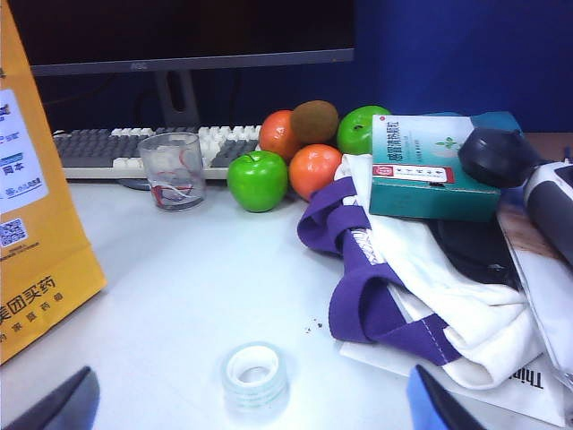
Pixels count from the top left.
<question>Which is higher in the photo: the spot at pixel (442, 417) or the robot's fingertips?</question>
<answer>the robot's fingertips</answer>
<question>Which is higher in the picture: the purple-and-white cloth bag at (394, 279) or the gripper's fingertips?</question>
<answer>the purple-and-white cloth bag at (394, 279)</answer>
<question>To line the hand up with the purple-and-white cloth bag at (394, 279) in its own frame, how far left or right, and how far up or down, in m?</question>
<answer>right 0.081 m, then down 0.117 m</answer>
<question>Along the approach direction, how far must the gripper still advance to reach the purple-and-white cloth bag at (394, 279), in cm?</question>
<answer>about 17.1 cm</answer>
